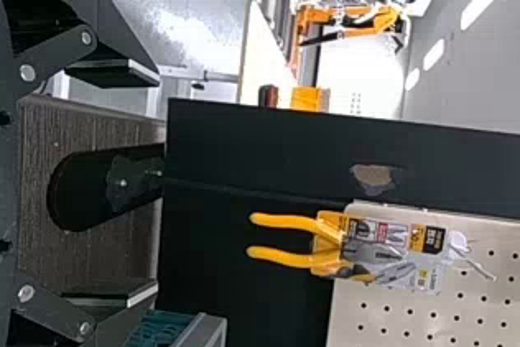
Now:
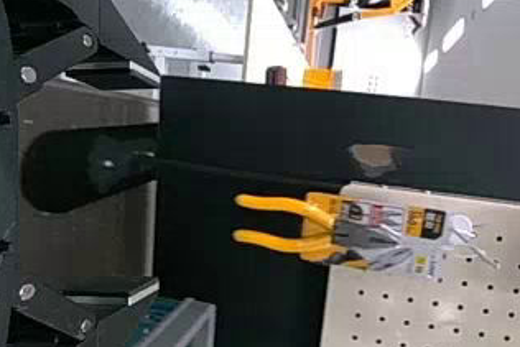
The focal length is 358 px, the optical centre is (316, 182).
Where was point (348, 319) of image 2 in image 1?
[351, 332]
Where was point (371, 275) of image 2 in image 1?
[372, 288]
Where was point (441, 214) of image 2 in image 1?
[441, 231]
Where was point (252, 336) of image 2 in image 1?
out of view
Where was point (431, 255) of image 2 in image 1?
[432, 269]
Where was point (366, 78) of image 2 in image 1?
[349, 95]
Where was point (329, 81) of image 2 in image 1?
[318, 99]
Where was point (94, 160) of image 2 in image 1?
[111, 180]
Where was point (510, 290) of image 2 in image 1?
[502, 301]
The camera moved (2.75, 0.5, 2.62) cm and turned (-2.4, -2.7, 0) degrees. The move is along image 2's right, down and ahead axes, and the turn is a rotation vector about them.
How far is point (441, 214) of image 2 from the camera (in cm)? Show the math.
Same point in image 1: (441, 231)
Lens distortion: small
Corrected for the turn = (441, 231) rotated by (2.4, 2.7, 0) degrees = (460, 217)
Parallax in x = 460 − 441 = 19 px
Pixels from centre = 460 − 316 = 144 px
Depth = (focal length × move right − pixels from centre × move ahead) ÷ parallax = (358 × 2.75 − 144 × 2.62) ÷ 19 = (984.5 − 377.28) ÷ 19 = 607.22 ÷ 19 = 32.0 cm
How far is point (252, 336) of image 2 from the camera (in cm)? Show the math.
Same point in image 1: out of view, so can't triangulate
Depth ≈ 50.5 cm
